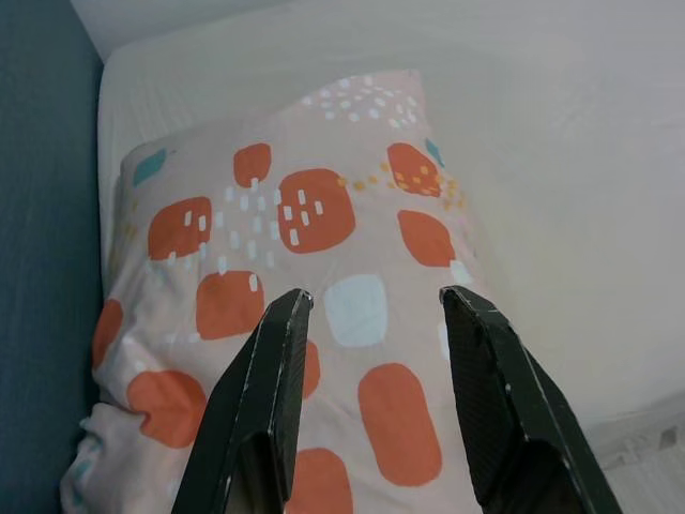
The estimated distance from point x=398, y=20 to the pillow at x=300, y=237 is sixty-two centimetres.
The estimated distance from point x=344, y=289 to point x=104, y=281 is thirty-one centimetres.
The estimated distance from point x=35, y=389 to point x=485, y=346 is thirty-nine centimetres.
The estimated distance from point x=442, y=17 to point x=297, y=149 is fifty-six centimetres.
The depth of point x=344, y=289 is thirty-three centimetres.
Of point x=442, y=17 and the pillow at x=300, y=237, the one farther from the camera is point x=442, y=17.
The distance between the lens and point x=35, y=389 is thirty-four centimetres.
